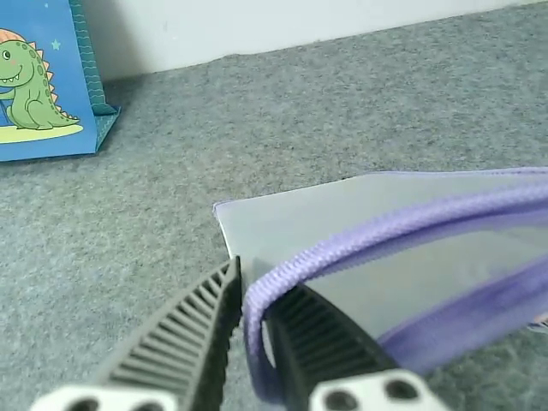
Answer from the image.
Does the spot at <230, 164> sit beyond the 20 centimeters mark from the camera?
yes
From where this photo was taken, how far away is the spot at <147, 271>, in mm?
301 millimeters
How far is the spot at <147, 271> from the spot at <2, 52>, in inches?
10.8 inches
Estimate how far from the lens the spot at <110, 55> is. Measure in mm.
476 millimeters
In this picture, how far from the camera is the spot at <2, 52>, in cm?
37.8 centimeters
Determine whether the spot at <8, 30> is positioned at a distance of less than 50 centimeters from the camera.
yes
